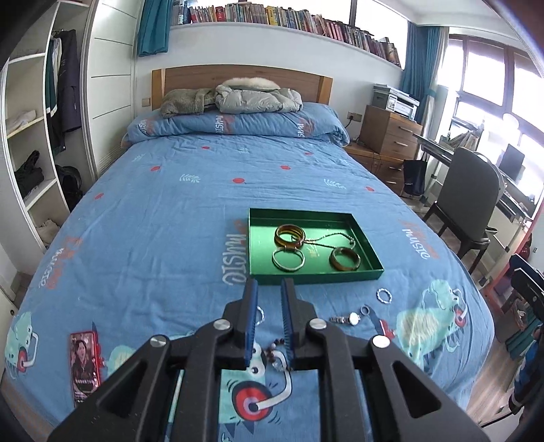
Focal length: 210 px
Operator: Is pixel <326, 264> less than 0.2 m away from where the picture was taken?
Robot: No.
Operator: Distance, pixel <320, 63> to pixel <128, 283> in m? Roughly is fine.
Robot: 2.05 m.
Operator: Is pixel <306, 255> nearer than 1 m to the camera or not?
Robot: Yes.
Operator: Depth of pixel <222, 103> from the viewer in m? Roughly is fine.
Robot: 1.11 m.
Operator: How far does pixel <243, 163> sit from pixel <326, 264> in m? Roughly is fine.
Robot: 0.59 m.
Operator: In three-dimensional space, how far apart are pixel <222, 103> and pixel <306, 255> in m? Roughly is fine.
Robot: 1.13 m.
